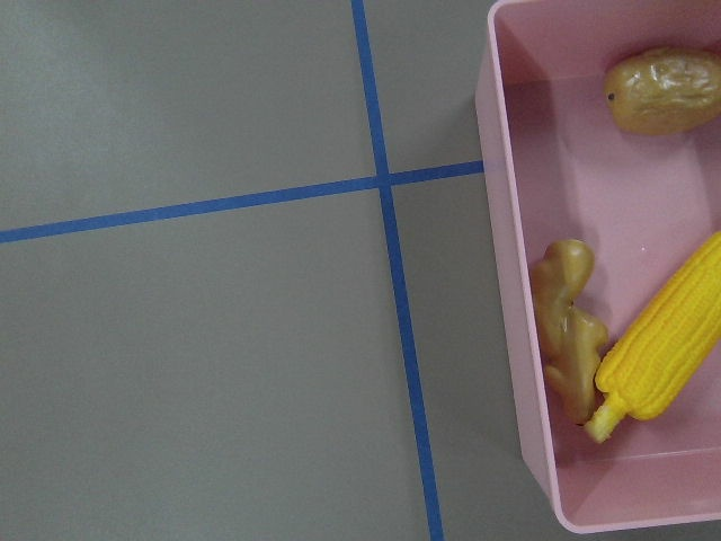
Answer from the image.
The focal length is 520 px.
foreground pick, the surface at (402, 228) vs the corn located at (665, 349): corn located at (665, 349)
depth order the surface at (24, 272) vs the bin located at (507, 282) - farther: surface at (24, 272)
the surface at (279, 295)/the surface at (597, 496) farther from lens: surface at (279, 295)
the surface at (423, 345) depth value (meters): 0.411
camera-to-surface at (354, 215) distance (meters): 0.423
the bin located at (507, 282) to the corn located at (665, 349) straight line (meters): 0.116
